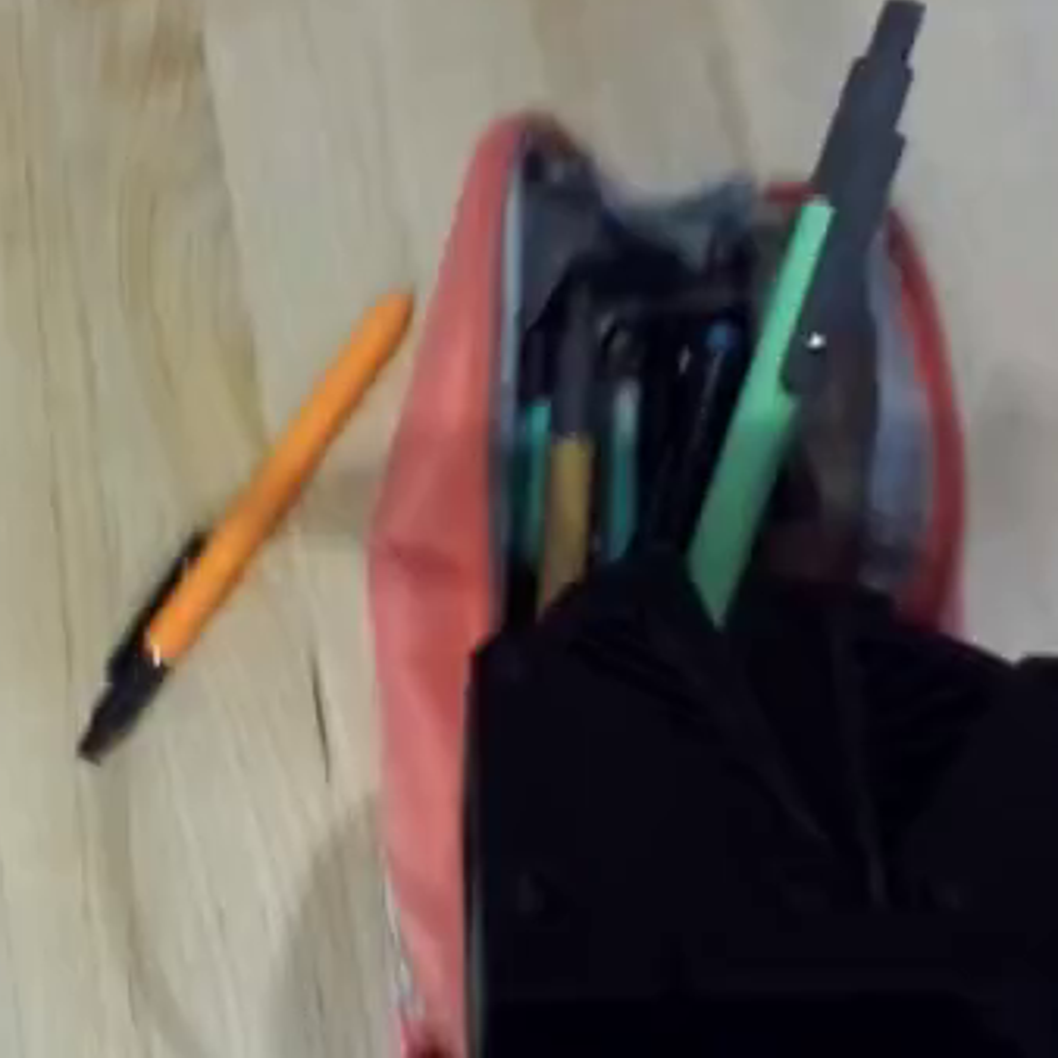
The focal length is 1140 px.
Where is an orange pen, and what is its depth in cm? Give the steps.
Position in the image: (217, 555)
Endpoints: (79, 750), (402, 292)
Size in the image = √((402 - 79)² + (750 - 292)²) = 560 px
True size ≈ 14.3 cm
Distance = focal length × true size / size in the image = 1140 × 14.3 / 560 = 29.1 cm
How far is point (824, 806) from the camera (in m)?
0.136
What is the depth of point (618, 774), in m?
0.140
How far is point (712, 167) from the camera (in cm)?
28.7
